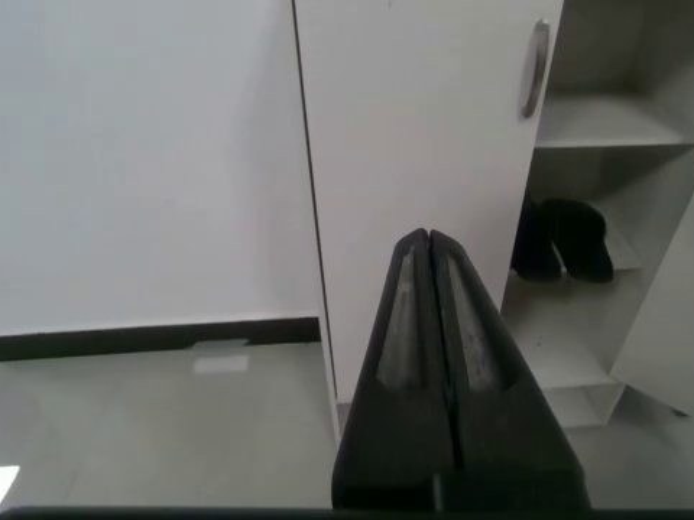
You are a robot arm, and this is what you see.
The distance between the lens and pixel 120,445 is 797 millimetres.
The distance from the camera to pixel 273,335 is 933 millimetres.
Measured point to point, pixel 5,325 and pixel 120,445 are 328 millimetres apart.
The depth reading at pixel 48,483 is 756 millimetres.
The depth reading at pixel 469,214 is 506 millimetres.
